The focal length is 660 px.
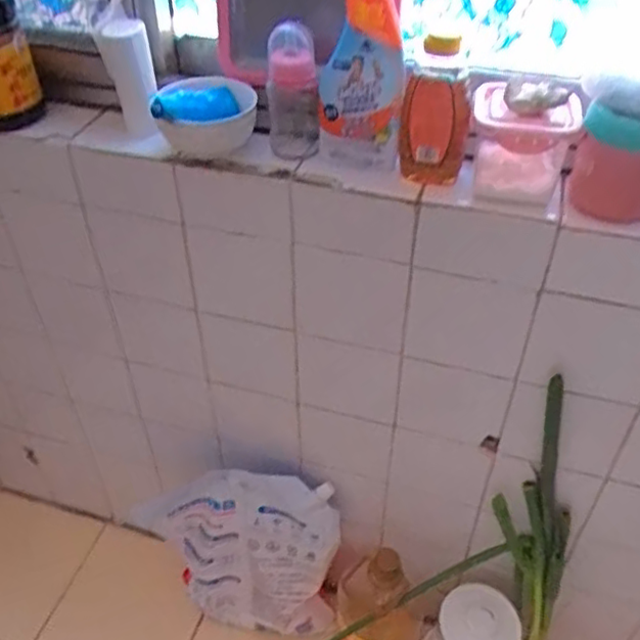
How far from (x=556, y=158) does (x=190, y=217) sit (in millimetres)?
466

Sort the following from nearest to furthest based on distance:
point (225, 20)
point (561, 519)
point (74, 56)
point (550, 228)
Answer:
point (550, 228) → point (225, 20) → point (74, 56) → point (561, 519)

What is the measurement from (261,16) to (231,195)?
222 millimetres

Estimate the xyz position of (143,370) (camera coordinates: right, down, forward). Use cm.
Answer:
(-31.7, 9.1, 117.8)

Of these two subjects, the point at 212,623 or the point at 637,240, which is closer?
the point at 637,240

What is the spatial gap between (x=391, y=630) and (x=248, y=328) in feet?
2.23

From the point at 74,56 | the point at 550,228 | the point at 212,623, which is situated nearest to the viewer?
the point at 550,228

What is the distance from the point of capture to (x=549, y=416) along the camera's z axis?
899mm

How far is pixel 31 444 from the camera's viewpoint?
1.57 metres

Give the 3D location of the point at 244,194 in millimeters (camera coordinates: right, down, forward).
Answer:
(-95, -159, 831)

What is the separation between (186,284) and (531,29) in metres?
0.58

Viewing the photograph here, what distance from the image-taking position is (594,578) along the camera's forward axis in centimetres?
113.8

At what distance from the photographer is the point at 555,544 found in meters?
1.04

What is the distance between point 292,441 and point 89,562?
0.79 m

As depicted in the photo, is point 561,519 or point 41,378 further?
point 41,378

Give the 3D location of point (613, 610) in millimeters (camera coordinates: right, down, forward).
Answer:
(534, 528, 1190)

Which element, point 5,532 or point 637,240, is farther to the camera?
point 5,532

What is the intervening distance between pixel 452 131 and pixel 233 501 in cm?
83.2

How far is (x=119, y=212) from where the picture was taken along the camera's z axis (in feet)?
3.13

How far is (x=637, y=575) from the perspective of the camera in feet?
3.60

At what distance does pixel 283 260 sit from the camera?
0.88 m

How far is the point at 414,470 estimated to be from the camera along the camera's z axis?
109.3cm

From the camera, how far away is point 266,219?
84.4 cm
